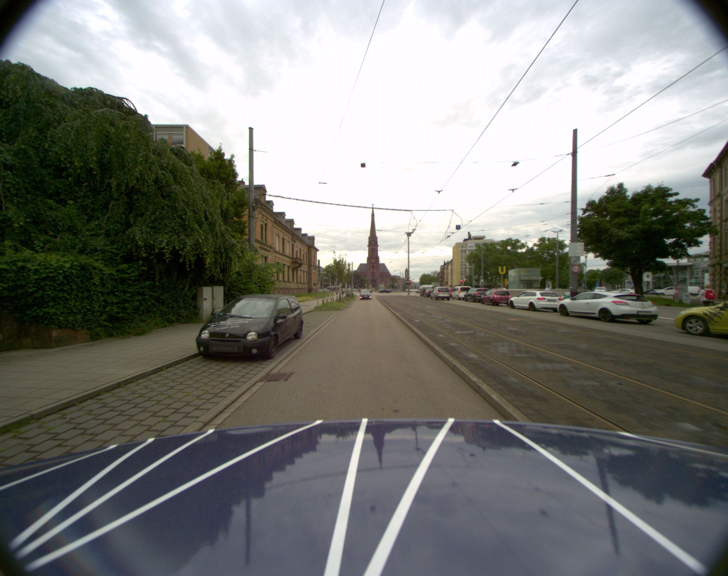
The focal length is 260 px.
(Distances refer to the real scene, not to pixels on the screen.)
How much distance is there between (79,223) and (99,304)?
2.78 m

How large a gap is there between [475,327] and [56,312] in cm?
1200

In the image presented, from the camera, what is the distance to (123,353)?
599 cm

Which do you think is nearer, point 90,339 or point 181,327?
point 90,339

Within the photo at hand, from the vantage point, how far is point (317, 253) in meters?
62.4

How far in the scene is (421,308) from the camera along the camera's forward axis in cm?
1944

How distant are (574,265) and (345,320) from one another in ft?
57.0

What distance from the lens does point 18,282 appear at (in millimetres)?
5332

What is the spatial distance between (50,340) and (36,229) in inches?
128

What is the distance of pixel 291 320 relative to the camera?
7237 mm

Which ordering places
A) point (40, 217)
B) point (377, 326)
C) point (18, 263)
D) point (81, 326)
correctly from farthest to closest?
point (377, 326) > point (40, 217) > point (81, 326) > point (18, 263)

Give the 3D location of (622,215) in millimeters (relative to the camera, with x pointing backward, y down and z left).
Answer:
(-25938, -7605, -26053)

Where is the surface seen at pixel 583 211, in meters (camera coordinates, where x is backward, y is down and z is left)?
(-28.22, -8.78, -24.07)

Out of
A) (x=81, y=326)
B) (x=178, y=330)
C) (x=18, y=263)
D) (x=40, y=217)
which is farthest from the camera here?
(x=178, y=330)

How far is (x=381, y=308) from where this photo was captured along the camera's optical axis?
20668 mm

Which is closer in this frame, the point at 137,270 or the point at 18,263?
the point at 18,263

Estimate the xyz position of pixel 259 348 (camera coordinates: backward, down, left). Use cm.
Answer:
(-529, 120, 220)

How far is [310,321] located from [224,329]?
7717mm

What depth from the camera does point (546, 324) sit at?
10628 mm

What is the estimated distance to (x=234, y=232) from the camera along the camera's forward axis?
1781 centimetres

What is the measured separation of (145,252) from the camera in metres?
7.52

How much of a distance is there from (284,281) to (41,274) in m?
34.7

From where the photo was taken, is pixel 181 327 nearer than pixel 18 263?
No
